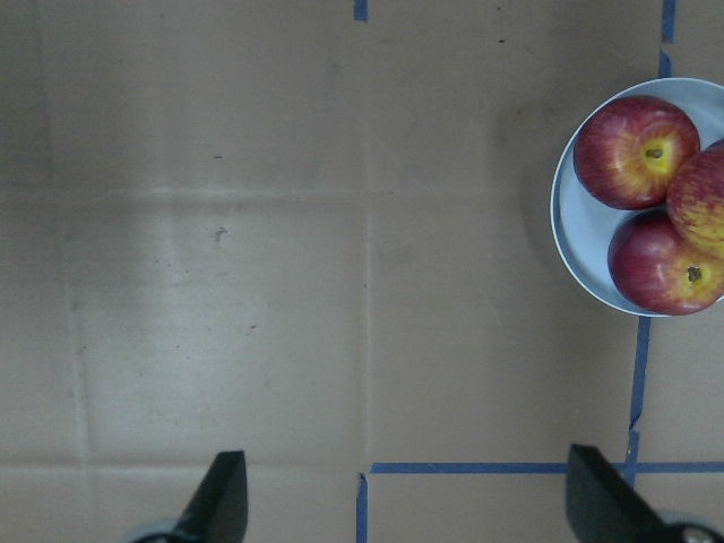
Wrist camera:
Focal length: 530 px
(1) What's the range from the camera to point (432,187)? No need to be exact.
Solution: 17 in
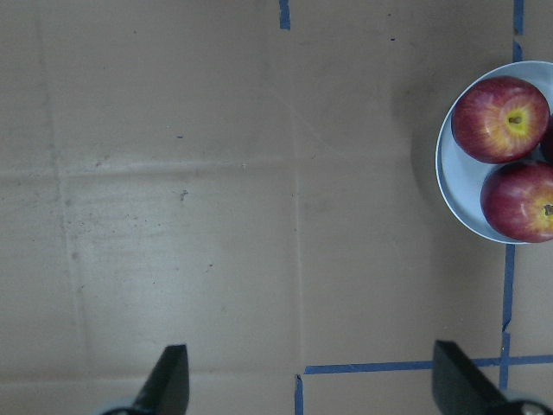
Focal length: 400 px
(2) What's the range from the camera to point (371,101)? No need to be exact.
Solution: 16 in
